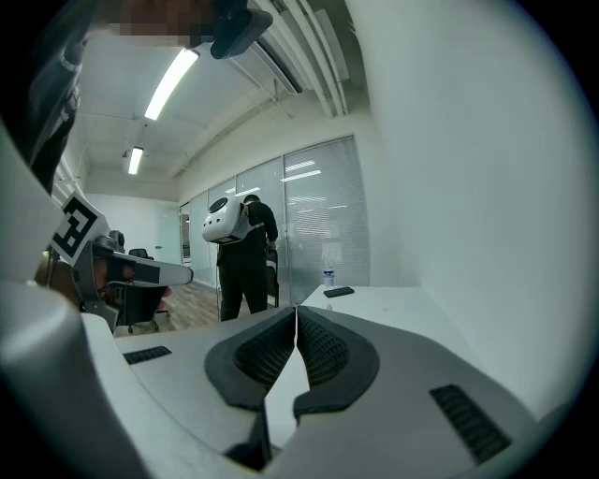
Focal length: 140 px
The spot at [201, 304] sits 204.1 centimetres from the camera.
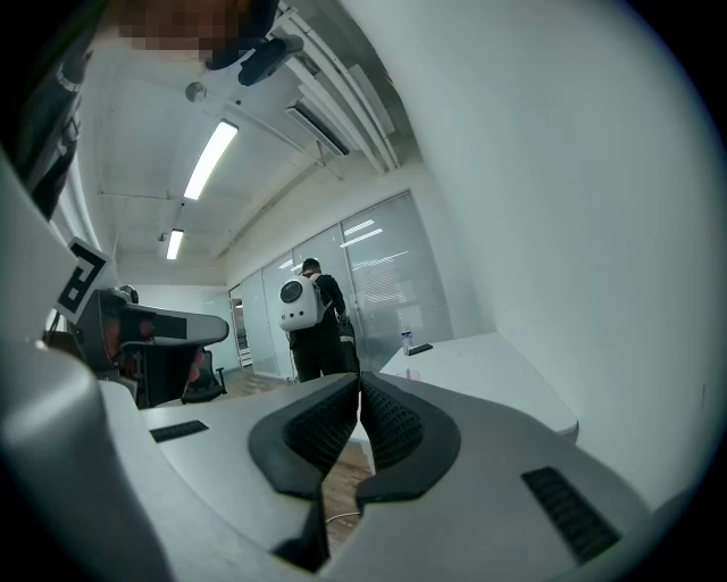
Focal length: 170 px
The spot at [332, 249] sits 244.9 centimetres from the camera.
